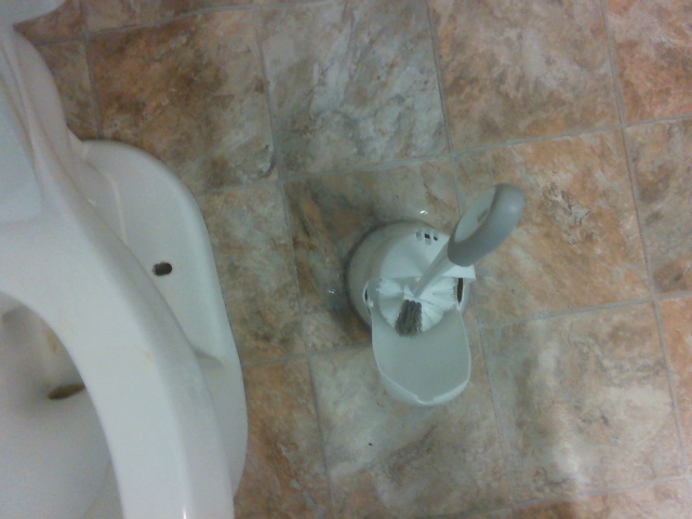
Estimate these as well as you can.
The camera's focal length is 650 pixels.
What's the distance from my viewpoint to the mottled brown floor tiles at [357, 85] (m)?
Approx. 0.749 m

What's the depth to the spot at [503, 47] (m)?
Approx. 0.749 m

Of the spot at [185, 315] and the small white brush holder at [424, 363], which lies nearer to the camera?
The small white brush holder at [424, 363]

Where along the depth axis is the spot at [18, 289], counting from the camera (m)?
Approx. 0.374 m

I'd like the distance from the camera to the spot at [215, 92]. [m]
Approx. 0.746 m

